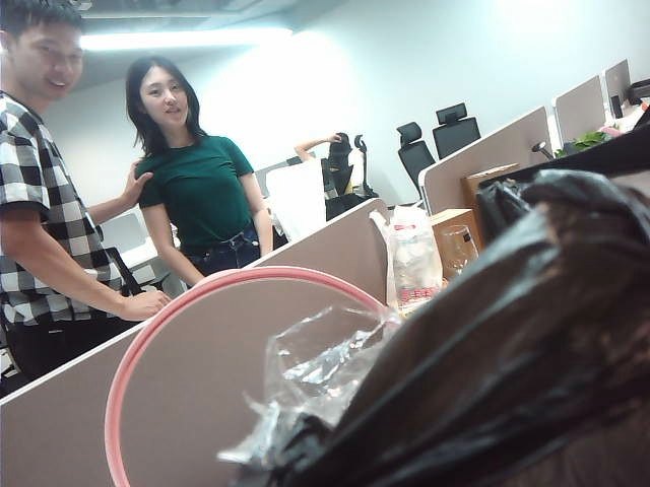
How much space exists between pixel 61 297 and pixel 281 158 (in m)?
4.40

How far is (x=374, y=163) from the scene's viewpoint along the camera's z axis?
16.857 ft

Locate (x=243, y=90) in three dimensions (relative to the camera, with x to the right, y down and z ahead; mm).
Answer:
(-1042, -1781, 5332)

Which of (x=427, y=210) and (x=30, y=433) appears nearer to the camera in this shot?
(x=30, y=433)

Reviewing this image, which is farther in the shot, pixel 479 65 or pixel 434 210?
pixel 479 65

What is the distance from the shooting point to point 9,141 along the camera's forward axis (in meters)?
1.01

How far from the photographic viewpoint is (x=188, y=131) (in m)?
1.62

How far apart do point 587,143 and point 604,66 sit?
9.707 ft

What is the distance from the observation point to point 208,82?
527.0cm

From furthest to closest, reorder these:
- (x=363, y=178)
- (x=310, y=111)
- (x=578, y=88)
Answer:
(x=310, y=111)
(x=363, y=178)
(x=578, y=88)

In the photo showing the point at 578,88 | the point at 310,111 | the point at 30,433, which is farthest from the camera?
the point at 310,111

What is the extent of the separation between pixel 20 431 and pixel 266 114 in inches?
204.51

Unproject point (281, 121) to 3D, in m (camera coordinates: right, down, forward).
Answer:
(-0.606, -1.451, 5.404)

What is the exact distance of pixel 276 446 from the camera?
0.08 meters

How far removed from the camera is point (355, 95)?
5.07m

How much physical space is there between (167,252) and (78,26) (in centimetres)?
71.2

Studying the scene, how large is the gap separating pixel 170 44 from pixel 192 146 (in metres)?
3.65

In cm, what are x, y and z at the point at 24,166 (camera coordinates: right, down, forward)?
(-67.5, -17.1, 101.3)

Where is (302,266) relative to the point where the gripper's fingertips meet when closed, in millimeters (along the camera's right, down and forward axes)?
(-48, 1, 741)

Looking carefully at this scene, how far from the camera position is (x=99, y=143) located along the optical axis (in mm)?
4725

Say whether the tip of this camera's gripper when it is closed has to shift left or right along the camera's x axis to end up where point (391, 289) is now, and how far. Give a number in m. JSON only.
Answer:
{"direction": "right", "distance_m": 0.131}

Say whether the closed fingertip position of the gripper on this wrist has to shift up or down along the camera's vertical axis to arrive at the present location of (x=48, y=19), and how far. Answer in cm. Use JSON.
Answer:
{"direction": "up", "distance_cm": 58.6}

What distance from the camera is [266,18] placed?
534.1 centimetres

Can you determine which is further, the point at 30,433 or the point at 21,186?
the point at 21,186

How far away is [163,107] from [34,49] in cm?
43.8

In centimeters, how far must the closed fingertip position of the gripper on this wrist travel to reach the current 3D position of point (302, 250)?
74.7

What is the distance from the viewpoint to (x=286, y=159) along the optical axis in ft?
17.17
